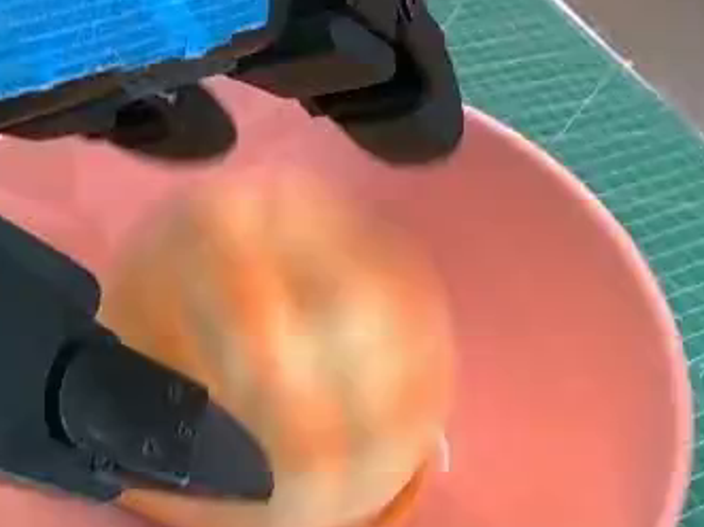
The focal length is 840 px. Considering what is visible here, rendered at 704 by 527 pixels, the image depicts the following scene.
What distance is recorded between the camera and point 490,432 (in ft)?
0.818

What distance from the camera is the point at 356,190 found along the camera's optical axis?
0.868ft

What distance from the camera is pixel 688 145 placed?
17.03 inches

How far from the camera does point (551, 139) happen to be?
16.44 inches

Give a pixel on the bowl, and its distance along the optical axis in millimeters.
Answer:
(592, 460), 220 millimeters

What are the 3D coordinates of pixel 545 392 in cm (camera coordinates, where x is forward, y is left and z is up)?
(24.2, -5.5, -3.7)

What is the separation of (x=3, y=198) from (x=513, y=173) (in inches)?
5.65

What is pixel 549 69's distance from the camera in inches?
18.06

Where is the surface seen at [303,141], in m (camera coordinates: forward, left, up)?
(0.260, 0.016, 0.038)

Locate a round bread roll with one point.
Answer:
(292, 366)

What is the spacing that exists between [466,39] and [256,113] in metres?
0.242

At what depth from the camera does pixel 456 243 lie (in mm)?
262

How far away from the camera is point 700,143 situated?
435mm

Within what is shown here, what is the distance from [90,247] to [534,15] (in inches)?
13.42

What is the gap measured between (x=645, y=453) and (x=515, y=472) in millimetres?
40

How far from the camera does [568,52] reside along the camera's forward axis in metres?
0.473
